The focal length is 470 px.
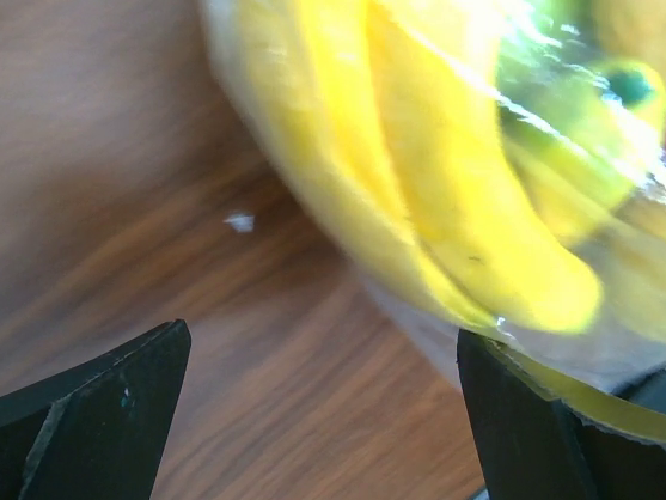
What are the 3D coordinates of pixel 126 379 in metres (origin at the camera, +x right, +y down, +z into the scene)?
(-0.047, 0.029, 0.105)

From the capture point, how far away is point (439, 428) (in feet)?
0.790

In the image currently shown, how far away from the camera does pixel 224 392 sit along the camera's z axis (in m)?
0.190

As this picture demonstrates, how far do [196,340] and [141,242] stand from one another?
0.142ft

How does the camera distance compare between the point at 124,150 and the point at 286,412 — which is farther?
the point at 286,412

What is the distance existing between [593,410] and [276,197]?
12.1 cm

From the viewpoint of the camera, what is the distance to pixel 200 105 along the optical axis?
0.502 feet

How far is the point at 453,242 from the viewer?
110mm

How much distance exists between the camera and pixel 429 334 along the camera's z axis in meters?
0.218

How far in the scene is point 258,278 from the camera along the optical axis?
0.179 meters

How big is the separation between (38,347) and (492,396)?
0.480ft

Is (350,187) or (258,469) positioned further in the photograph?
(258,469)

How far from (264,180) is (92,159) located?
55 mm

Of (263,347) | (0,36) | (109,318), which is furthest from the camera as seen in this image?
(263,347)

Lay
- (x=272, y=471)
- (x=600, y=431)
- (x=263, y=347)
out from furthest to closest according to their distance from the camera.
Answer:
(x=272, y=471) → (x=263, y=347) → (x=600, y=431)

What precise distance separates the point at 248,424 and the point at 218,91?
13.4cm

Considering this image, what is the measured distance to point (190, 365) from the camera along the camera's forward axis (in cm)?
18.1

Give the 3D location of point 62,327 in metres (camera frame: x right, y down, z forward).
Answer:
(-0.092, 0.026, 0.160)

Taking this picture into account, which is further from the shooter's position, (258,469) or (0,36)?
(258,469)

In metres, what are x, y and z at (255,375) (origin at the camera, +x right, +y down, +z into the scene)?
(-0.032, 0.052, 0.192)

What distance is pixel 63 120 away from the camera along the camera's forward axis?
0.141 m

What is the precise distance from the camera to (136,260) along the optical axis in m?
0.161

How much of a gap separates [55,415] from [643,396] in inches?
13.33
